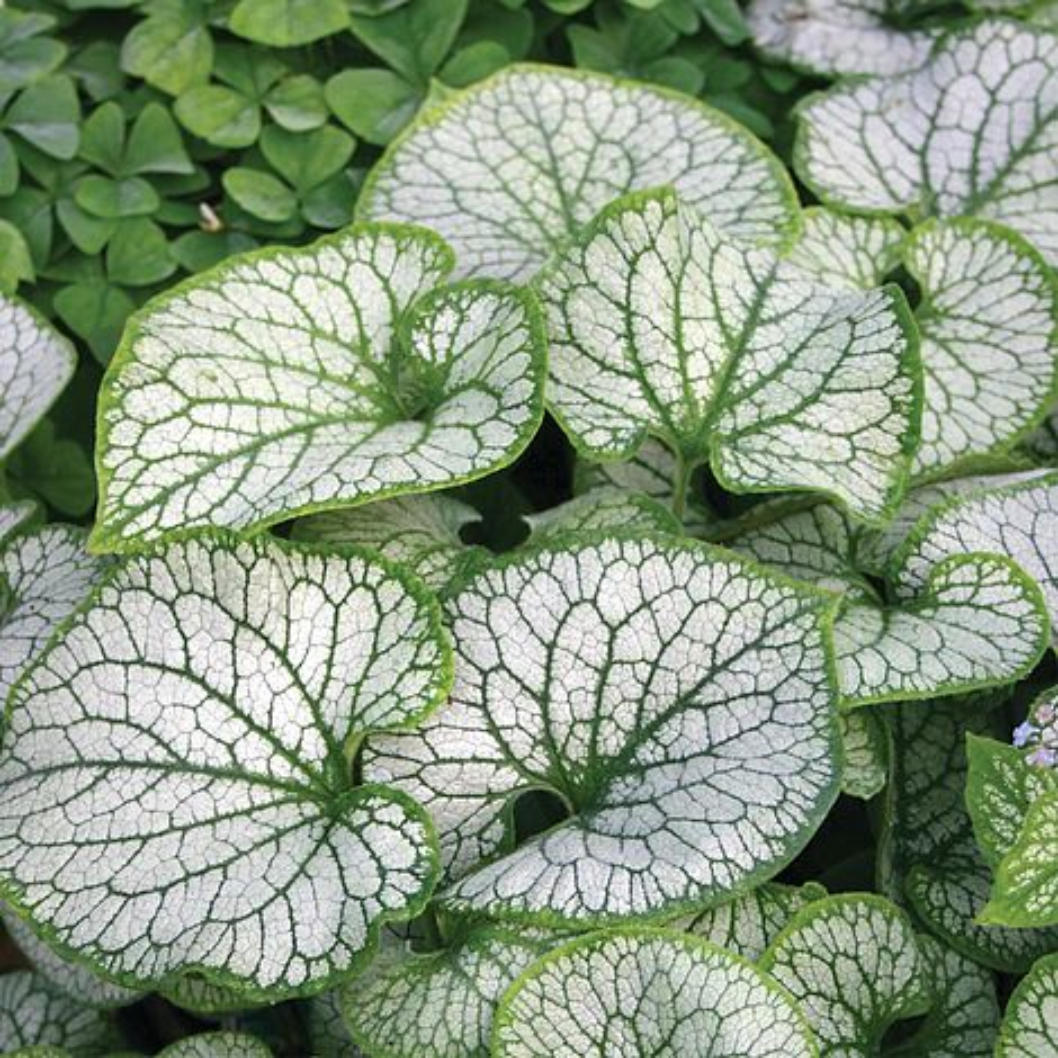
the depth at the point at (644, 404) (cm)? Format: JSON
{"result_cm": 54.2}
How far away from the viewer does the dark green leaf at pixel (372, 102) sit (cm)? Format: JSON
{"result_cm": 63.4}
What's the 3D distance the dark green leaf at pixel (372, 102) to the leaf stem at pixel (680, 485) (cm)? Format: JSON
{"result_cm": 15.5}
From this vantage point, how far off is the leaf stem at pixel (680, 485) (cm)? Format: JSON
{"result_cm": 55.9}
